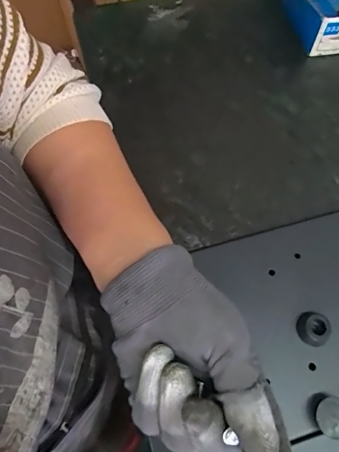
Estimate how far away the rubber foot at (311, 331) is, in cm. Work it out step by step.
Edge pixels: (295, 328), (331, 328)
Real size: about 2.7 cm
Apparent size = 331 - 295 = 36 px
Focal length: about 390 px
Depth = focal length * real size / apparent size = 390 * 2.7 / 36 = 29.2 cm
